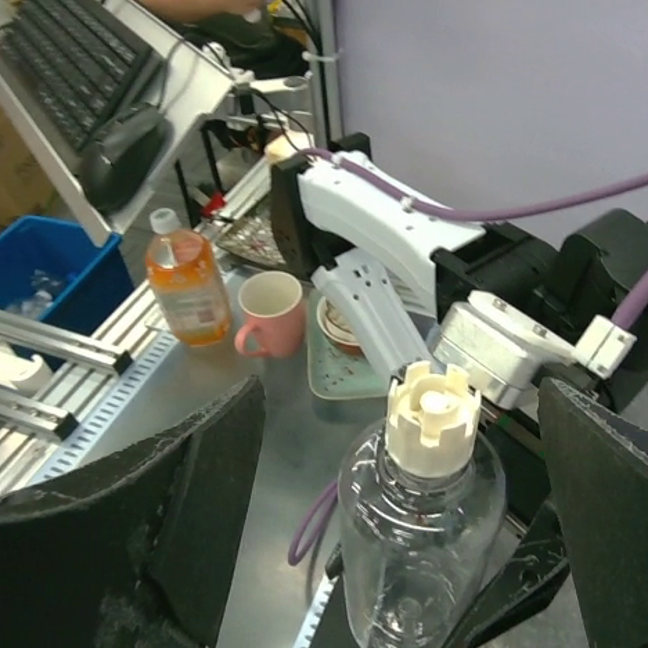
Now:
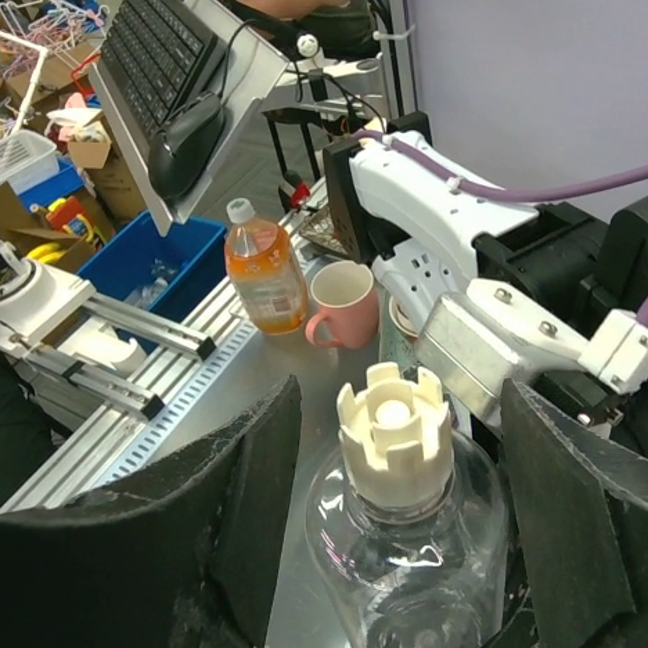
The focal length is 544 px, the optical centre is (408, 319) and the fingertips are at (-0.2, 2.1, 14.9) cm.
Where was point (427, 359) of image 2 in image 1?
[445, 358]
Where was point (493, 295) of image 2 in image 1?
[492, 304]
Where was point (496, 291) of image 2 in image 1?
[494, 301]
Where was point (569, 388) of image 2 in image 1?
[564, 376]
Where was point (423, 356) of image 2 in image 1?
[439, 356]
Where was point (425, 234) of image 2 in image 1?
[378, 247]
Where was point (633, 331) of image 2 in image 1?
[613, 331]
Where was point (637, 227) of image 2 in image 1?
[585, 248]
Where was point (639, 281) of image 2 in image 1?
[587, 291]
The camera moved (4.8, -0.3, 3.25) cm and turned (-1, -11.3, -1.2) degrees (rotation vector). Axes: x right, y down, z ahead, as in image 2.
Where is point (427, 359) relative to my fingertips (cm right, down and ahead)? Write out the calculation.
Same point in image 1: (445, 358)
Lens distortion: small
Without the rotation = (445, 358) rotated by (1, 11.3, 1.2) degrees = (555, 352)
Shift in x = 555 - 427 = 128 px
Pixels from centre = 555 - 408 = 147 px
Depth = (focal length * move right - pixels from centre * move ahead) / shift = (544 * 4.8 - 147 * 3.25) / 128 = (2611.2 - 477.75) / 128 = 2133.45 / 128 = 16.7 cm
Right of the camera = (x - centre x) * depth / focal length = (427 - 408) * 16.7 / 544 = 0.6 cm
Down from the camera = (y - centre y) * depth / focal length = (359 - 319) * 16.7 / 544 = 1.2 cm
Offset = (right, down, depth) - fingertips = (0.6, 1.2, 16.7) - (-0.2, 2.1, 14.9) = (0.8, -0.9, 1.8) cm
Would the fingertips close on that exact spot? no
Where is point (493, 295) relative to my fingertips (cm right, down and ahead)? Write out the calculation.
Same point in image 1: (492, 304)
Lens distortion: small
Without the rotation = (492, 304) rotated by (1, 11.3, 1.2) degrees = (607, 296)
Shift in x = 607 - 493 = 114 px
Pixels from centre = 607 - 408 = 199 px
Depth = (focal length * move right - pixels from centre * move ahead) / shift = (544 * 4.8 - 199 * 3.25) / 114 = (2611.2 - 646.75) / 114 = 1964.45 / 114 = 17.2 cm
Right of the camera = (x - centre x) * depth / focal length = (493 - 408) * 17.2 / 544 = 2.7 cm
Down from the camera = (y - centre y) * depth / focal length = (295 - 319) * 17.2 / 544 = -0.8 cm
Offset = (right, down, depth) - fingertips = (2.7, -0.8, 17.2) - (-0.2, 2.1, 14.9) = (2.9, -2.9, 2.3) cm
Would the fingertips close on that exact spot? no
